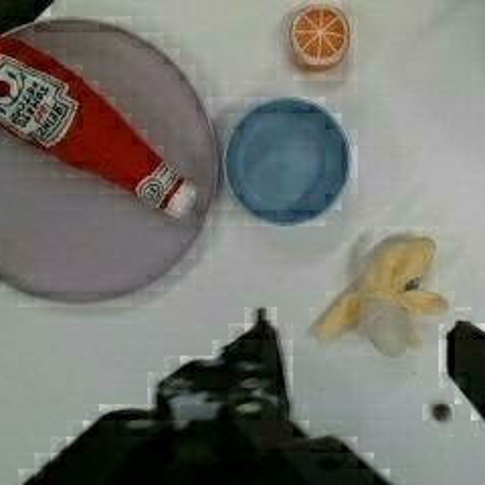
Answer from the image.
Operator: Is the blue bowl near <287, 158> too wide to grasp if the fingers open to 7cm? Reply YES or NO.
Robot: YES
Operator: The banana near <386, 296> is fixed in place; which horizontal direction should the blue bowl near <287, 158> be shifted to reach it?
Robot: Right
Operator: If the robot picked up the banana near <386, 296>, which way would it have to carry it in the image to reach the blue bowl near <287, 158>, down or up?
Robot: Up
